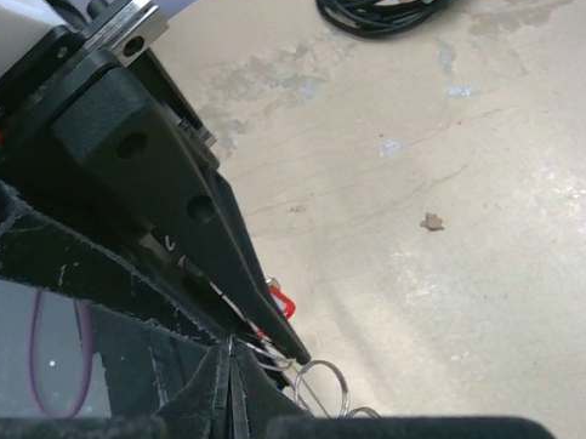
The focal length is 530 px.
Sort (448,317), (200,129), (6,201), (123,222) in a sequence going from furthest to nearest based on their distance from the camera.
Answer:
(448,317) → (200,129) → (123,222) → (6,201)

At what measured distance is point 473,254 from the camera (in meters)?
0.367

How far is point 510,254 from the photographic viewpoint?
0.359 metres

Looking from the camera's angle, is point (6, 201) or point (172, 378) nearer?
point (6, 201)

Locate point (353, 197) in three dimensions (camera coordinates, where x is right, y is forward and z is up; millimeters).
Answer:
(46, 423, 17)

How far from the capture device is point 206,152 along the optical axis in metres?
0.185

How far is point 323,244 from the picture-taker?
1.352ft

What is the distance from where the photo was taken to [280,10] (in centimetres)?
56.3

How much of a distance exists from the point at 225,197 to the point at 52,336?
34.9 cm

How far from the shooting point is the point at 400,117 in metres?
0.442

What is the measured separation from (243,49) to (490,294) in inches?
13.97

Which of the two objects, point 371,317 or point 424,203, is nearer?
point 371,317

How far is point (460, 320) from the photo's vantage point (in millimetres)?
349

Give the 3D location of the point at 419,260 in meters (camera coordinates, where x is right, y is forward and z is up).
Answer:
(0.087, 0.379, -0.029)

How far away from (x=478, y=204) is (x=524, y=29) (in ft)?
0.521

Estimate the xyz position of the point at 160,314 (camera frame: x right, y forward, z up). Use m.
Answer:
(-0.039, 0.152, -0.028)

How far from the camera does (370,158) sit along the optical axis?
0.434m

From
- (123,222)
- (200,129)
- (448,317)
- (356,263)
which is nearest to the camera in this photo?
(123,222)

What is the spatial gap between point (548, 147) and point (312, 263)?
0.183 meters

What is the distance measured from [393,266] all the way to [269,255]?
0.099 meters

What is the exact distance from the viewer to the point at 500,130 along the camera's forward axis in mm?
404

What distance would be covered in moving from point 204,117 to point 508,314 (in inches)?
13.25

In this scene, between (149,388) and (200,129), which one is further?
(149,388)
